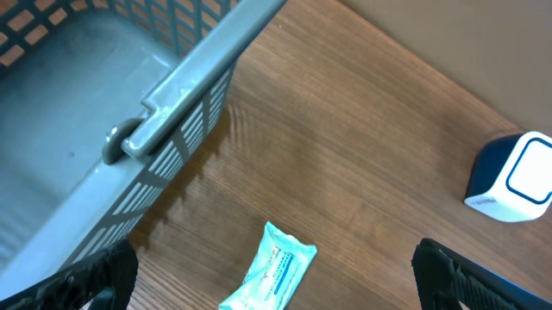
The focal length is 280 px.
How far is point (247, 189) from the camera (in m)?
0.391
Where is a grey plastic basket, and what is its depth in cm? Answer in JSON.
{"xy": [92, 63], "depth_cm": 35.9}
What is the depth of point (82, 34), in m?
0.363
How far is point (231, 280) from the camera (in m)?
0.364
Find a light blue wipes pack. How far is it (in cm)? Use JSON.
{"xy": [285, 257], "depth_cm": 36.1}
